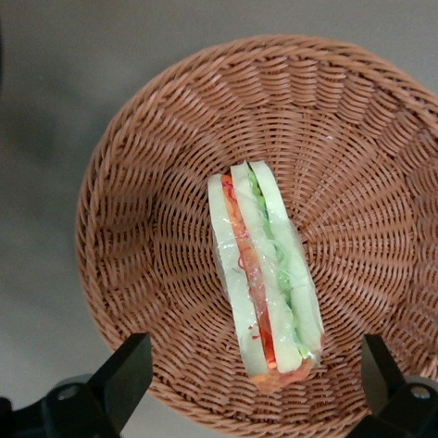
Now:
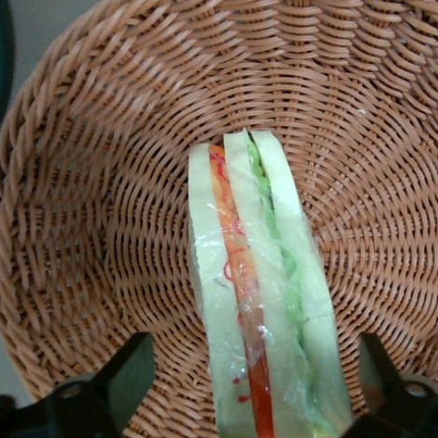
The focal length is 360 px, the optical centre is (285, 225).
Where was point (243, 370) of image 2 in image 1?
[254, 322]
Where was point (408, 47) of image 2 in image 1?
[355, 93]
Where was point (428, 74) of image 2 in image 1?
[372, 109]
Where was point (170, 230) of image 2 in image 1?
[199, 237]
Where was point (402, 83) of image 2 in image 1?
[356, 115]
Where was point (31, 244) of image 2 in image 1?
[106, 257]
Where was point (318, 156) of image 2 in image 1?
[300, 174]
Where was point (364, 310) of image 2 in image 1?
[346, 284]
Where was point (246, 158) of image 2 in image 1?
[247, 184]
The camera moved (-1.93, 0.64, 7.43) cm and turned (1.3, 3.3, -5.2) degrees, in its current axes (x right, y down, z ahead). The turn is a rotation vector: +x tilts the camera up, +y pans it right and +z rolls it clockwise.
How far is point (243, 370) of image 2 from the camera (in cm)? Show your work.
Match in image 1: (254, 322)
Lens distortion: small
Without the rotation = (254, 322) rotated by (-1.3, -3.3, 5.2) degrees = (224, 327)
Shift in y = 327 - 370 = -43 px
Pixels from centre = 327 - 225 = 102 px
Depth = (focal length × move down - pixels from centre × move ahead) / shift = (360 × 0.64 - 102 × 7.43) / (-43) = (230.4 - 757.86) / (-43) = -527.46 / (-43) = 12.3 cm
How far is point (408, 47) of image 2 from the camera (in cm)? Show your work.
Match in image 1: (355, 93)
Lens distortion: small
Without the rotation = (355, 93) rotated by (-1.3, -3.3, 5.2) degrees = (344, 109)
Shift in x = 344 - 408 = -64 px
Pixels from centre = 344 - 285 = 59 px
Depth = (focal length × move right - pixels from centre × move ahead) / shift = (360 × (-1.93) - 59 × 7.43) / (-64) = (-694.8 - 438.37) / (-64) = -1133.17 / (-64) = 17.7 cm
